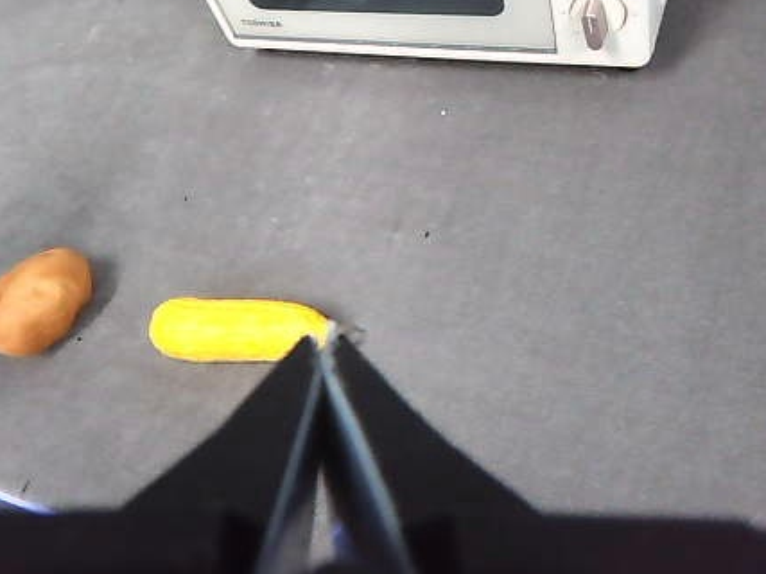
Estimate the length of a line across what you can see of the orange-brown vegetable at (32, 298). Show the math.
Real span ≈ 6.3 cm
Edge pixels: (7, 273), (67, 333)
Span in pixels = √((67 − 7)² + (333 − 273)²) = 85 px
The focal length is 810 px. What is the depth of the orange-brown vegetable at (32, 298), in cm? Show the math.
Depth = focal length × real span ÷ span in pixels = 810 × 6.3 ÷ 85 = 60.0 cm
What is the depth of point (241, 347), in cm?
53.9
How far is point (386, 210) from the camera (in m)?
0.606
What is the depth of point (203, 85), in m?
0.756
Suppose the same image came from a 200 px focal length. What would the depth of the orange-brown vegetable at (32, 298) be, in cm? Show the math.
Depth = focal length × real span ÷ span in pixels = 200 × 6.3 ÷ 85 = 14.8 cm
